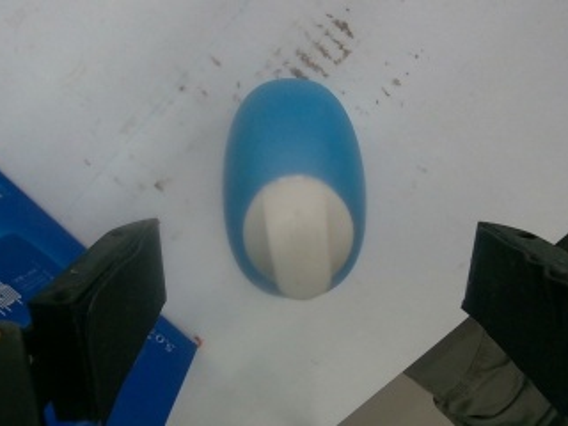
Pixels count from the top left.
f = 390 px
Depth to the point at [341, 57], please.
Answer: The distance between the camera and the point at [341, 57] comes out to 282 mm.
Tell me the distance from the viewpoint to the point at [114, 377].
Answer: The picture puts the point at [114, 377] at a depth of 76 mm.
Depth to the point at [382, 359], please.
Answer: The distance between the lens and the point at [382, 359] is 333 mm.
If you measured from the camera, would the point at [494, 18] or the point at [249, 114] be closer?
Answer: Of the point at [249, 114] and the point at [494, 18], the one nearer the lens is the point at [249, 114].
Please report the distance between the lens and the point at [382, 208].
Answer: Relative to the camera, the point at [382, 208] sits at a depth of 305 mm.
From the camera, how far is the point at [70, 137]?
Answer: The picture puts the point at [70, 137] at a depth of 291 mm.
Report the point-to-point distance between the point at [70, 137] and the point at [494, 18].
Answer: distance from the point at [70, 137] to the point at [494, 18] is roughly 325 mm
